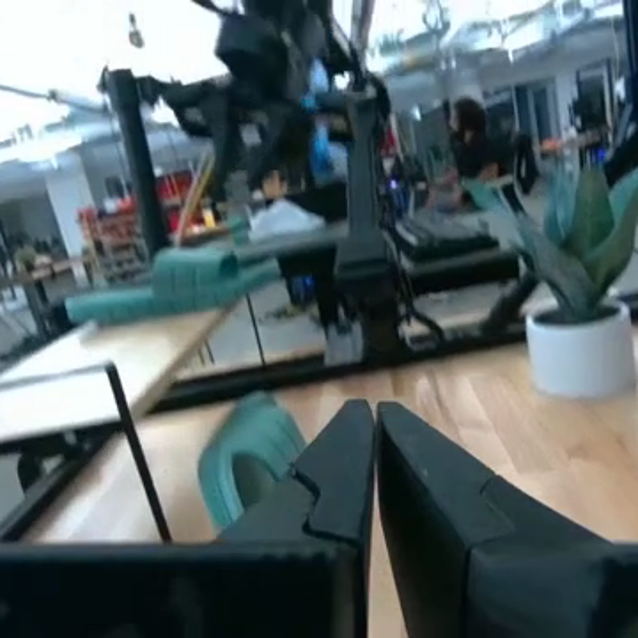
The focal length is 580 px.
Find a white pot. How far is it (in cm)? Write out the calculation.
Location: (582, 353)
Edge pixels: (578, 324), (589, 398)
Span in the image = sqrt((589 - 578)^2 + (398 - 324)^2) = 75 px
Real span ≈ 6.9 cm
Distance = focal length * real span / span in the image = 580 * 6.9 / 75 = 53.4 cm
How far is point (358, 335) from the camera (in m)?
0.722
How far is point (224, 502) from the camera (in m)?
0.318
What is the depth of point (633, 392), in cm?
51.8
